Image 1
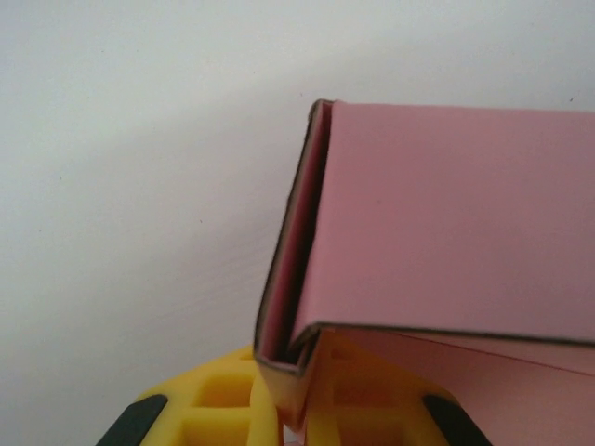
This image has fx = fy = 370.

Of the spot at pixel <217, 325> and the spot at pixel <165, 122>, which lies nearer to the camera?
the spot at pixel <217, 325>

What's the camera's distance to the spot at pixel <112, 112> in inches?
roughly 7.3 inches

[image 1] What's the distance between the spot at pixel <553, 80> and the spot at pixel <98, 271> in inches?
roughly 8.5 inches

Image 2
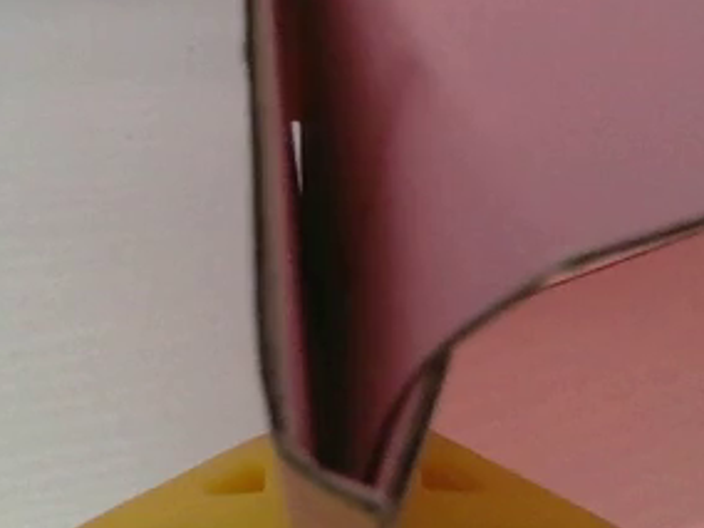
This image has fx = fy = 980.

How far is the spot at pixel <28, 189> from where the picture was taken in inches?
roughly 9.2 inches

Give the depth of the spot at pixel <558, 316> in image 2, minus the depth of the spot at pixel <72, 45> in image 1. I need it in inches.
-2.7 inches

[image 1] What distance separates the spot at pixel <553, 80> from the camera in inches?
roughly 6.4 inches

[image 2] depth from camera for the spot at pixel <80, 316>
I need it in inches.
roughly 9.4 inches

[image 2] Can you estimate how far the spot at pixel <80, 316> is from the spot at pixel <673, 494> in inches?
roughly 5.9 inches

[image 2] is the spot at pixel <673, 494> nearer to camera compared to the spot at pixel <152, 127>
yes

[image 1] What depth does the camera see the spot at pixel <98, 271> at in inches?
roughly 6.1 inches

